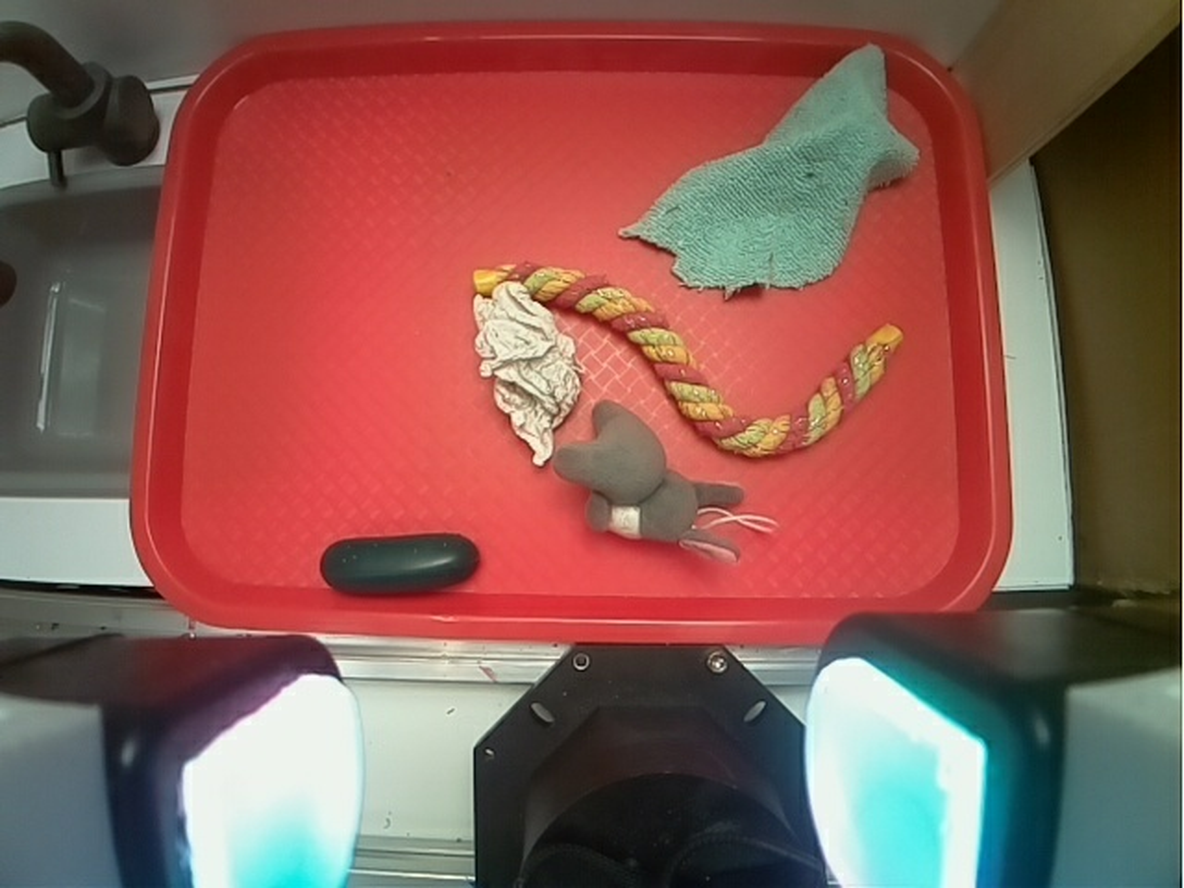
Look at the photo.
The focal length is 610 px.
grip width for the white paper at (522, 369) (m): 0.039
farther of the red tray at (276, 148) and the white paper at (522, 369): red tray
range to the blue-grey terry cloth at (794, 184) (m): 0.277
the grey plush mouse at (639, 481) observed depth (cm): 24.4
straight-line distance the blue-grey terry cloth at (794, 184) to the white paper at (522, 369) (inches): 6.1
